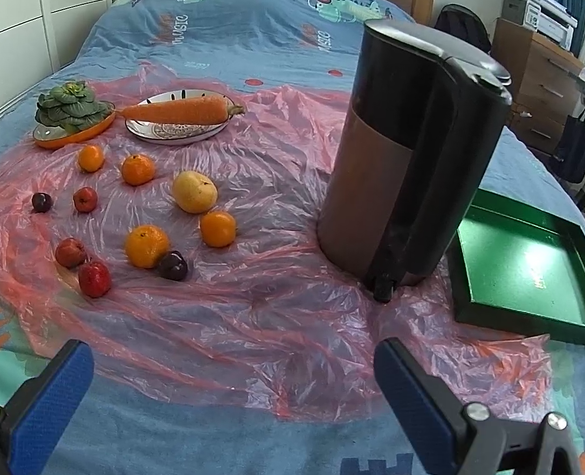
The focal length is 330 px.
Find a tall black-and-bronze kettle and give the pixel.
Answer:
(411, 142)

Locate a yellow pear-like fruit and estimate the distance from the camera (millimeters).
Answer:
(194, 191), 357 millimeters

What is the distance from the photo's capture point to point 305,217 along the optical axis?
38.7cm

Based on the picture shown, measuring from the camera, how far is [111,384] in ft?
0.714

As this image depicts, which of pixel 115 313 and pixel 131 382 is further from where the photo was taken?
pixel 115 313

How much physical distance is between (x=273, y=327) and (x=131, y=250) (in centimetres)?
16.0

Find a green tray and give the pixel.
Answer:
[530,271]

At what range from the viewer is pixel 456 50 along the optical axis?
196mm

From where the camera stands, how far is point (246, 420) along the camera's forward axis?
22.0 cm

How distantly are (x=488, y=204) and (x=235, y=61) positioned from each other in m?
0.733

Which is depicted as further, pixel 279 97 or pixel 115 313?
pixel 279 97

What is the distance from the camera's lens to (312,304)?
293mm

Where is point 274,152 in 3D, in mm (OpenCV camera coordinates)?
(-23, -119, 456)

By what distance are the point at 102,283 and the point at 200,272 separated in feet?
0.320

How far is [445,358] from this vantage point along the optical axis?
25.7 cm

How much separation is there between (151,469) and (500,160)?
0.761 m

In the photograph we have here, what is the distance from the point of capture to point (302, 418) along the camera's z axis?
0.227 m

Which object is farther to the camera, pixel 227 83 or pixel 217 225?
pixel 227 83

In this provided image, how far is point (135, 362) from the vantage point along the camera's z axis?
9.27 inches

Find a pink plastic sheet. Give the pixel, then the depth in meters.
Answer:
[244, 314], 0.285 meters

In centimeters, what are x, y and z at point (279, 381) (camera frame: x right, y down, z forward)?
(-0.7, 11.3, 24.5)
